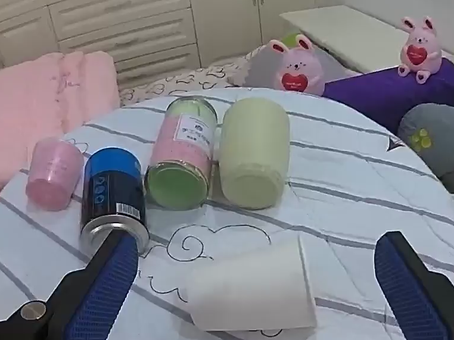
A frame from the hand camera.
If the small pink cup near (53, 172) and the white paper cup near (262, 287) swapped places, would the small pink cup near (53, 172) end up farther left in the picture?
no
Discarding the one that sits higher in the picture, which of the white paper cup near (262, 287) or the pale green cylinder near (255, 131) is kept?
the white paper cup
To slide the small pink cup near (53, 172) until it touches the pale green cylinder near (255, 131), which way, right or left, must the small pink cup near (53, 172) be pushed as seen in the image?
right
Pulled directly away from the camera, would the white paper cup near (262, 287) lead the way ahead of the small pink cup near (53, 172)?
no
